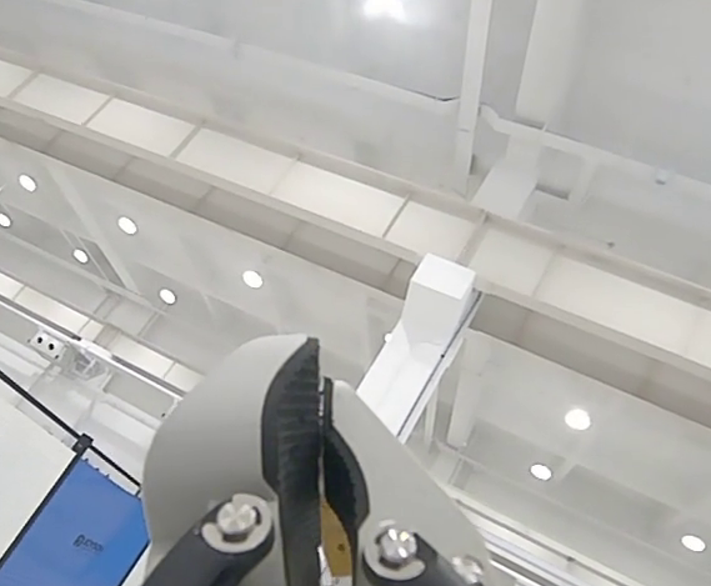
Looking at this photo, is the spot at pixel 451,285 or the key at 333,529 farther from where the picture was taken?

the spot at pixel 451,285

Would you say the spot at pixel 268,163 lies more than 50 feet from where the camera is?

no

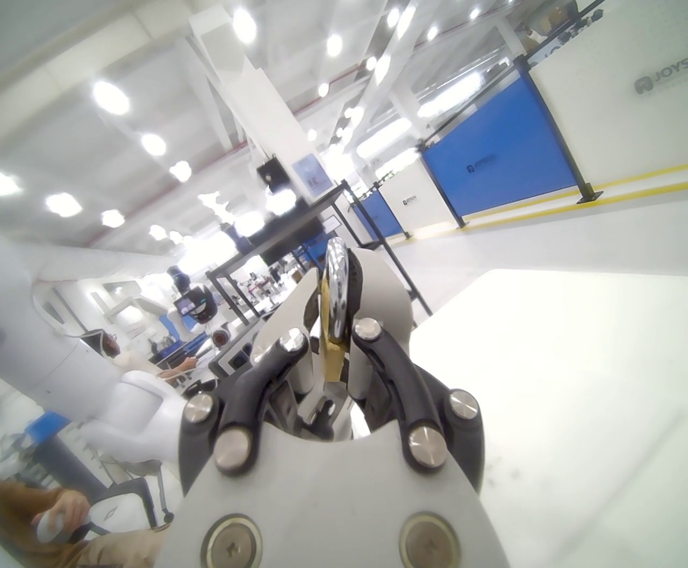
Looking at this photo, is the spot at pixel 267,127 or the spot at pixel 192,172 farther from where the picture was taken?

the spot at pixel 192,172

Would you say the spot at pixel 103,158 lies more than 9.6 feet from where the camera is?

yes

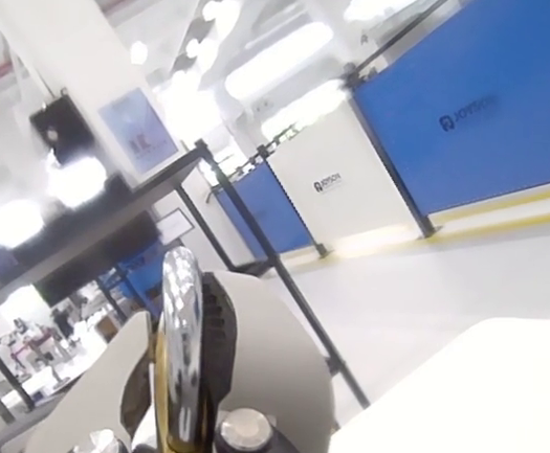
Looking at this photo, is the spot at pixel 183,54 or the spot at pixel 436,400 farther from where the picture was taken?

the spot at pixel 183,54

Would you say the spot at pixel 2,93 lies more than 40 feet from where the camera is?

no

